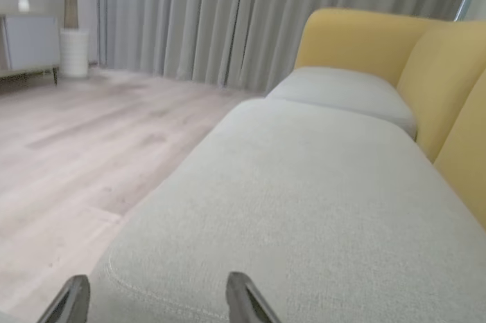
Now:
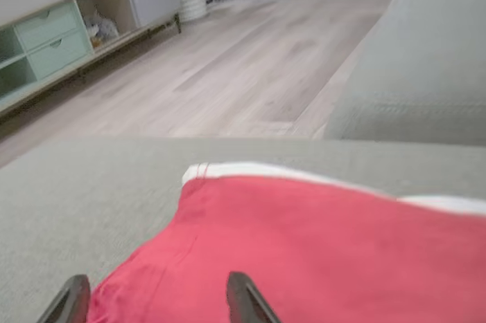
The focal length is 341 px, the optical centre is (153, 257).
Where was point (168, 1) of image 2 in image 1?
[46, 54]
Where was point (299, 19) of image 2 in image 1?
[161, 111]
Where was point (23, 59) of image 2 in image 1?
out of view
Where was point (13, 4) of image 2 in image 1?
out of view
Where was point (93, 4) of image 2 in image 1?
out of view
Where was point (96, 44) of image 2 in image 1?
out of view
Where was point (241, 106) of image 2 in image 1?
[82, 184]
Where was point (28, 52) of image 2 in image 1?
out of view
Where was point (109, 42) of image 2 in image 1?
out of view
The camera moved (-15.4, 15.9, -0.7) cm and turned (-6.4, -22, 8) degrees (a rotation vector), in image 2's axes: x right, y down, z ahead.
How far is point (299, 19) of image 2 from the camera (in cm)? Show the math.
Same point in image 1: (161, 111)
Lens distortion: too large to triangulate
Depth by eye ≈ 201.1 cm
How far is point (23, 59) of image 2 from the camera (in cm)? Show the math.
Same point in image 1: out of view, so can't triangulate
Depth by eye ≈ 184.5 cm
